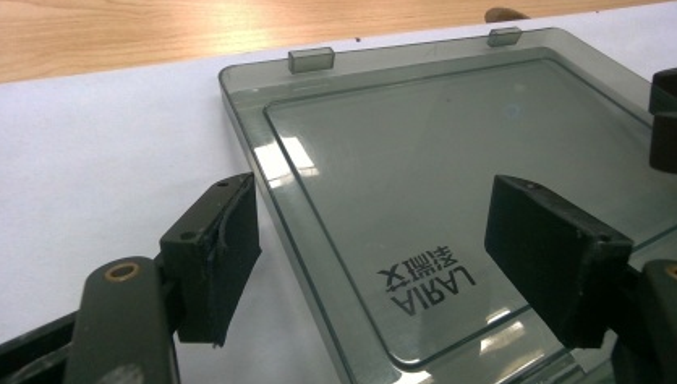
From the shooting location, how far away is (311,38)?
21.0 centimetres

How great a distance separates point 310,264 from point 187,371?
4.4 centimetres

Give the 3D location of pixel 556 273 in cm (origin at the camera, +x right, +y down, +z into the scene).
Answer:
(4.4, 1.6, 7.1)

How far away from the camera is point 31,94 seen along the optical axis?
12.8 centimetres

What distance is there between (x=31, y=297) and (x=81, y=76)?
86mm

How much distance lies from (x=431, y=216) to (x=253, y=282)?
69 mm

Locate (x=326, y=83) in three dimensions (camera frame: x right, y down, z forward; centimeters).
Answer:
(-0.6, -5.0, 16.1)

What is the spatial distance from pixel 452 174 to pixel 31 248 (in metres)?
0.147

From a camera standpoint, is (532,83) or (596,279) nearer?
(596,279)

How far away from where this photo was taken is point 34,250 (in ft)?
0.333

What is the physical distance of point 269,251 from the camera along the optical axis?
0.114m

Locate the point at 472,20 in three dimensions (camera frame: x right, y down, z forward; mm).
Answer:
(98, -126, 258)

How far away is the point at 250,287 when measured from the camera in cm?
10.8

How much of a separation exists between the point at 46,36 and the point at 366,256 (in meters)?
0.189

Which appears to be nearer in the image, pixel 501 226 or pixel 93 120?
pixel 501 226

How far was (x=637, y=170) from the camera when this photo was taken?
0.171 metres

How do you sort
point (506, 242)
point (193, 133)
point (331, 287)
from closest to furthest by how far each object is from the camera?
point (506, 242) → point (331, 287) → point (193, 133)

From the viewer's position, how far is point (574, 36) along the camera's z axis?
0.717 ft

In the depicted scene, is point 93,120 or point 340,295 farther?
point 93,120

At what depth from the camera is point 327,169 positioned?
0.448 ft

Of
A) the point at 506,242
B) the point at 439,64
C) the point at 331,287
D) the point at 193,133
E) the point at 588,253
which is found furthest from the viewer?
the point at 439,64

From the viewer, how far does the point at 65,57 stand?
16.6cm
